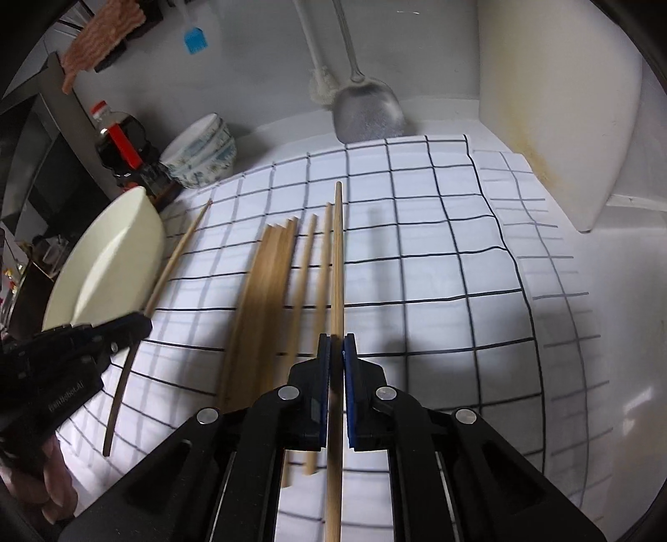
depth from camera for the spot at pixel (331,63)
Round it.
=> 11 inches
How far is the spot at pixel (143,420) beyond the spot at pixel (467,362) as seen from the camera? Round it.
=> 1 inch
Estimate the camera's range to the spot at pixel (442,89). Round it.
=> 12 inches
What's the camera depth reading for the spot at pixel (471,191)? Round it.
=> 9 inches
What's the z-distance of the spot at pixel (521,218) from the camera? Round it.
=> 8 inches
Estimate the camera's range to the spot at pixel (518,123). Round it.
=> 8 inches
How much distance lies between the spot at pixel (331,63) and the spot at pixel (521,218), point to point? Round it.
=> 13 inches
